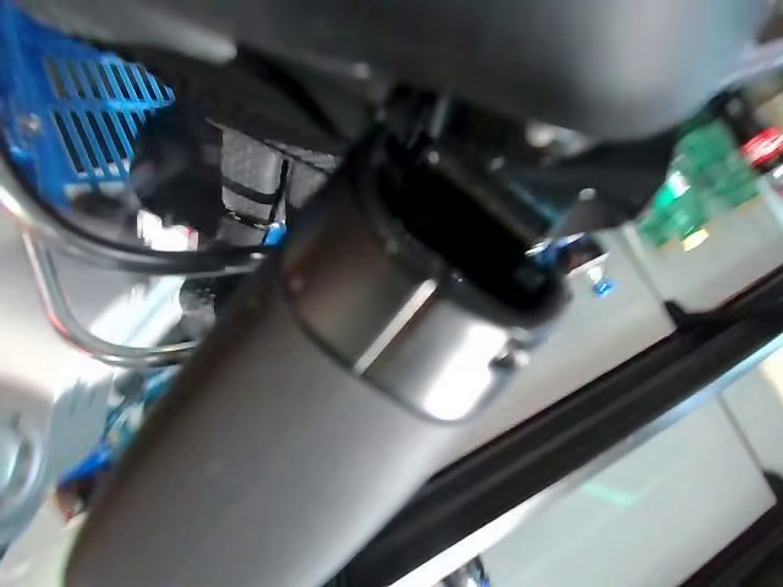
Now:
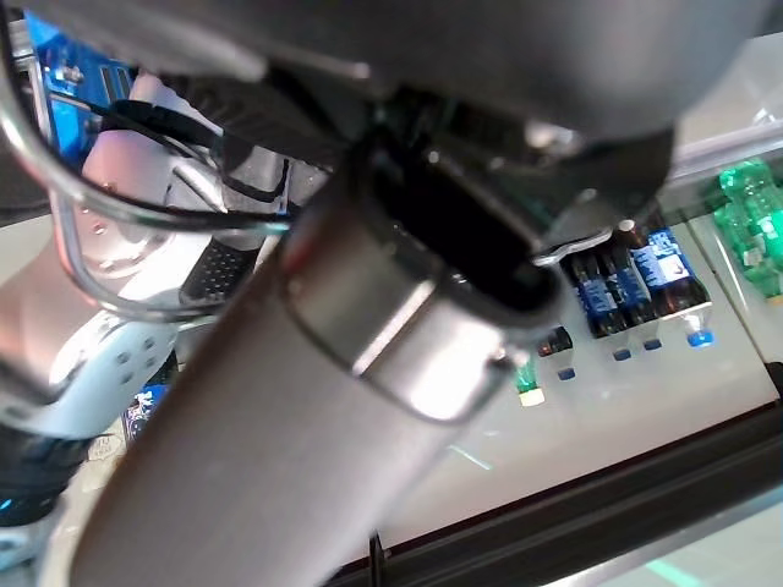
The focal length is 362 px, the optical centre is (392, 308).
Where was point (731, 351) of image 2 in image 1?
[633, 293]
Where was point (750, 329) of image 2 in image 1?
[648, 272]
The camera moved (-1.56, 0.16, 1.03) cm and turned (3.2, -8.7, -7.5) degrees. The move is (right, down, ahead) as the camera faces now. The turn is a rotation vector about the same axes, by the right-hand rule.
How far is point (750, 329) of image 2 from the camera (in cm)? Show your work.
In image 1: (648, 272)
Lens distortion: too large to triangulate
Depth ≈ 63.4 cm
